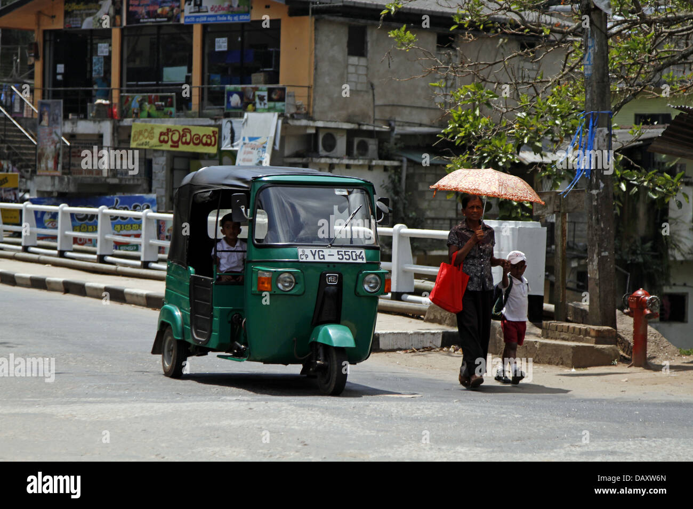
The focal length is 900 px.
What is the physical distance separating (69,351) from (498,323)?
5.11 metres

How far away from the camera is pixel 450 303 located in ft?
26.8

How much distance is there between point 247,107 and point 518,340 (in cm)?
1963

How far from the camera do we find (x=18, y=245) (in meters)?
23.5

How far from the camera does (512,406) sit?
7.18 meters

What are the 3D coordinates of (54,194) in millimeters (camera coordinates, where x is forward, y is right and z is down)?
(31219, -10093, -2092)

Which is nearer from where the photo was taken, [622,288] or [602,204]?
[602,204]

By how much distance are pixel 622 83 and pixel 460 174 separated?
8.73 meters

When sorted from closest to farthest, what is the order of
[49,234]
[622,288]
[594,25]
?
[594,25]
[49,234]
[622,288]

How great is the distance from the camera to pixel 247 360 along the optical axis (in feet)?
25.4

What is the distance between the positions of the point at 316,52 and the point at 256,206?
2015 centimetres

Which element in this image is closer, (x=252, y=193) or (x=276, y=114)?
(x=252, y=193)

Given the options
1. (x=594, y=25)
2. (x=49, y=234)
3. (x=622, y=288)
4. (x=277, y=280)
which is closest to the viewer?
(x=277, y=280)

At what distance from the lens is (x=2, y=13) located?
33906 millimetres

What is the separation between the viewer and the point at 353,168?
27359 mm

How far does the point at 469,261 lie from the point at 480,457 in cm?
335

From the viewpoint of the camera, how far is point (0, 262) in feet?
66.6

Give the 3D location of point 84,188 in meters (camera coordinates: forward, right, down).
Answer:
(30.95, -8.98, -2.26)

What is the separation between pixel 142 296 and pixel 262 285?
8009 mm

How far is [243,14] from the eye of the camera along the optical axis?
2827 centimetres

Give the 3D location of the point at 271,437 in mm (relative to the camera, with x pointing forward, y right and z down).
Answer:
(5566, -465, 1132)

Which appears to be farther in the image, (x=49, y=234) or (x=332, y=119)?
(x=332, y=119)

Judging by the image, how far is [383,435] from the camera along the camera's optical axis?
18.7ft
